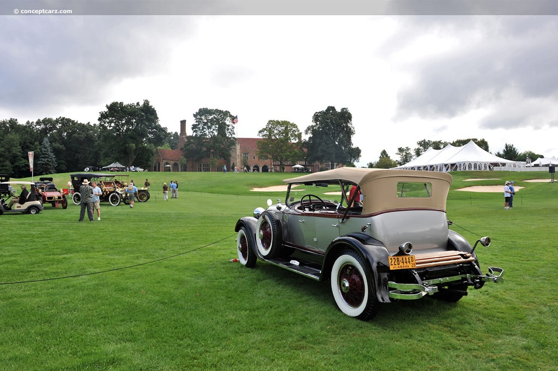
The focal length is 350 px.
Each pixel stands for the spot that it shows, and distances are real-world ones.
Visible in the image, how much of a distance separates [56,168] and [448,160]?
258 feet

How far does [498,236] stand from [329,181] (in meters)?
7.86

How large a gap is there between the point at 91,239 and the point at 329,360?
893 centimetres

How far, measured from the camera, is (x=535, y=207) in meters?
20.6

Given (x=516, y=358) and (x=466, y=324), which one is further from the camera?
(x=466, y=324)

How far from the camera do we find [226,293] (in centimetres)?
564

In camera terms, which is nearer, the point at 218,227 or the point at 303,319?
the point at 303,319

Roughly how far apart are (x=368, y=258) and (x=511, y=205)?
65.8 feet

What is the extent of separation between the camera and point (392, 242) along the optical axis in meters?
4.82

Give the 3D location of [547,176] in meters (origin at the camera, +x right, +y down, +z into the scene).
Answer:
(33.83, -1.17, 44.56)

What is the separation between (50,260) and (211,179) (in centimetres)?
4527

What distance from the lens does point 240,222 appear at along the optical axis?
774 centimetres

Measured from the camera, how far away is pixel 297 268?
19.0ft

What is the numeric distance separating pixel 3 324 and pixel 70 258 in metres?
3.80

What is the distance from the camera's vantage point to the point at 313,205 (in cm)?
677

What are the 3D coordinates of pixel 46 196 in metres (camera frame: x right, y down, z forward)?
(-13.91, 0.68, 21.16)

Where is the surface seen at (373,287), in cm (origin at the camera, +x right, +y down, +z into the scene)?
(115, 124, 430)

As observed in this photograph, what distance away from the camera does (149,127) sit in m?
72.2

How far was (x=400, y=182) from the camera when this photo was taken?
16.6 ft

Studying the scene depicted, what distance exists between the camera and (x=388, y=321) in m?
4.56

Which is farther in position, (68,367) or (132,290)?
(132,290)

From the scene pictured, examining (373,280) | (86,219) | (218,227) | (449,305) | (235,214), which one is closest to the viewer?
(373,280)

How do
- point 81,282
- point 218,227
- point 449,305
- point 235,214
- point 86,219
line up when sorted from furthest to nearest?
point 235,214, point 86,219, point 218,227, point 81,282, point 449,305
